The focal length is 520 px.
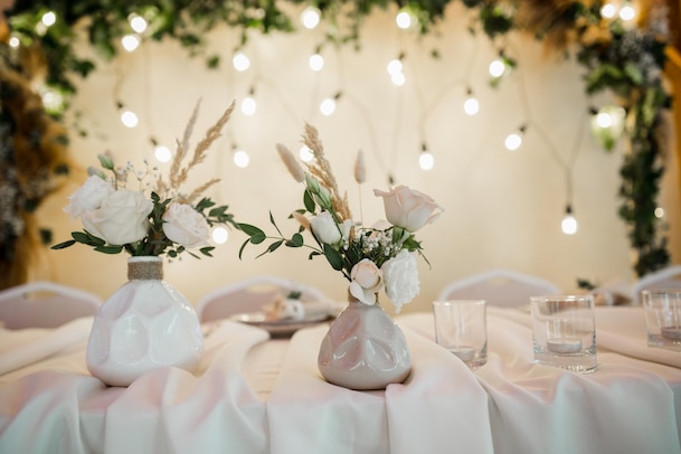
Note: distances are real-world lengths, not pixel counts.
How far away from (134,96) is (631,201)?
3.34 m

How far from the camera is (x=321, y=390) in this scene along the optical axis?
889 millimetres

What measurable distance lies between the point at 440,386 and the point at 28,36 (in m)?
3.49

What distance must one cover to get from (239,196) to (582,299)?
2666 mm

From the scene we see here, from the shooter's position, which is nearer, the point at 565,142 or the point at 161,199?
the point at 161,199

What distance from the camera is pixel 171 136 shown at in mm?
3402

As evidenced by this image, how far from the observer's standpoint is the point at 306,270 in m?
3.37

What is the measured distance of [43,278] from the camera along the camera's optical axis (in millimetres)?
3254

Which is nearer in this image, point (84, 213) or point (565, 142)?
point (84, 213)

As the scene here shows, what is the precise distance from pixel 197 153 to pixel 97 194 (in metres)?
0.21

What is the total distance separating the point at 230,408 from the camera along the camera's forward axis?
834 mm

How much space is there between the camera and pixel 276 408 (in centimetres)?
83

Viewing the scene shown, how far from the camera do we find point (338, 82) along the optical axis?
350 cm

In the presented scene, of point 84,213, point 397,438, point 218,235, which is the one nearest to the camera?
point 397,438

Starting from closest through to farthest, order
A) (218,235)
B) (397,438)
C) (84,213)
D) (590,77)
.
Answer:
(397,438), (84,213), (218,235), (590,77)

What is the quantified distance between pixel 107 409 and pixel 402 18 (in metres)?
3.01

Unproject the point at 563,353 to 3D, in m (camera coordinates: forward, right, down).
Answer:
(0.99, 0.43, 0.24)

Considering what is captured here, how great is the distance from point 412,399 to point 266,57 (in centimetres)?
306

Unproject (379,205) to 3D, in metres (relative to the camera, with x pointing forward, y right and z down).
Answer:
(3.43, 0.26, -0.14)

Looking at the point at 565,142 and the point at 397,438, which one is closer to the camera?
the point at 397,438

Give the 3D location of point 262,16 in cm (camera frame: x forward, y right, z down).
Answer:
(339, -51, -138)

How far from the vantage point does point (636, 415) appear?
84 cm

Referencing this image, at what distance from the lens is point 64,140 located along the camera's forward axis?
326 cm
